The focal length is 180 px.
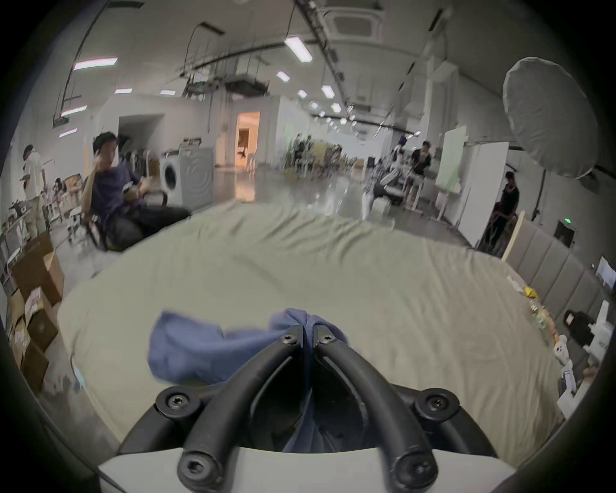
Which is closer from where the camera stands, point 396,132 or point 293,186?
point 293,186

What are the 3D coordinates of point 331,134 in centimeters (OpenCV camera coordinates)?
(89.3, -439.3, 620.9)

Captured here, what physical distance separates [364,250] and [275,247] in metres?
0.338

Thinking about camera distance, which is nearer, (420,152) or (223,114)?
(420,152)

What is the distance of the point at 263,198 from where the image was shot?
123.72 inches

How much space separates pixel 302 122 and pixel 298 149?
1.827 metres

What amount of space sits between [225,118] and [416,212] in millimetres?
7327

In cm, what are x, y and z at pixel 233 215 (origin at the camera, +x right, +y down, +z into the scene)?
(-37.7, -16.2, 86.5)

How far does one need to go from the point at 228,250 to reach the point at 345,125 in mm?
7340

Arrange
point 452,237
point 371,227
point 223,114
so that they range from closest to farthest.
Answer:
point 371,227
point 452,237
point 223,114

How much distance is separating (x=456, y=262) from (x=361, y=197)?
3.485 metres

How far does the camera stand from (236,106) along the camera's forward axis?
5.444m

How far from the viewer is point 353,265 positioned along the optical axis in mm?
592

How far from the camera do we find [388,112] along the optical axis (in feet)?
17.769

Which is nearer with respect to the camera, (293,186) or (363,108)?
(293,186)

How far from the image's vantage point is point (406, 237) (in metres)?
0.878

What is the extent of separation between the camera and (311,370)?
3.42 inches

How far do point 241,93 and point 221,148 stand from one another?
230.0cm

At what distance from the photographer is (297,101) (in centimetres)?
570.6

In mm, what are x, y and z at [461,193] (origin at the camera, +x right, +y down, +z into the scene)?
(3079, -1092, 2724)

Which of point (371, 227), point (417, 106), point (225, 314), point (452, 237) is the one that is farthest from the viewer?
point (417, 106)

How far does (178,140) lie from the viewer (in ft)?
15.153

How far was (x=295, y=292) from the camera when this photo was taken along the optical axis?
0.452 meters
